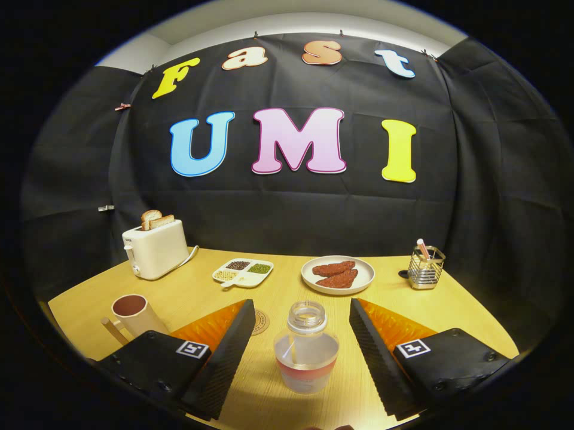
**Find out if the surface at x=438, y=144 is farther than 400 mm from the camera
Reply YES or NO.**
YES

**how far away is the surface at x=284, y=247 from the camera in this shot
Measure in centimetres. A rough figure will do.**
73

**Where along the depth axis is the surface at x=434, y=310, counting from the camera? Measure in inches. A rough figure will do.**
11

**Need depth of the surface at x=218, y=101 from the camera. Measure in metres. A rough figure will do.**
0.68

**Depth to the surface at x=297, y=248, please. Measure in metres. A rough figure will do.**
0.73

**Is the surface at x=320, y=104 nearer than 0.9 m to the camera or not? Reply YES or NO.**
YES

